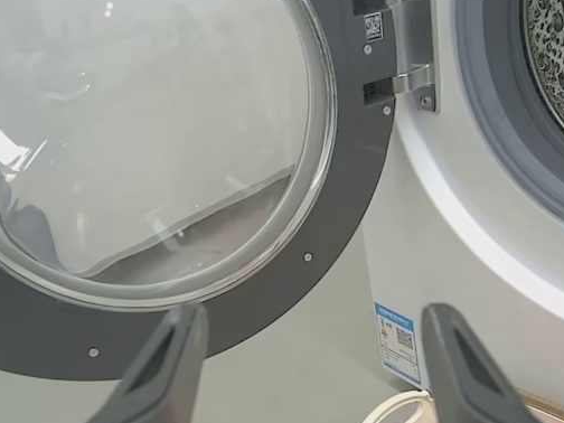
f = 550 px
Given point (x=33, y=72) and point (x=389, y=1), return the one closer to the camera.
point (x=33, y=72)

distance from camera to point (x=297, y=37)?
34.8 cm

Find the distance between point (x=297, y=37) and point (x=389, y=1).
13.8 cm

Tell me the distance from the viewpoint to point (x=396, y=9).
45.3 cm

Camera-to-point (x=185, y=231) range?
36.3 cm

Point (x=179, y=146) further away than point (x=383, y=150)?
nope

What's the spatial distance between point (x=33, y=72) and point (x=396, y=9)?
27.9 cm

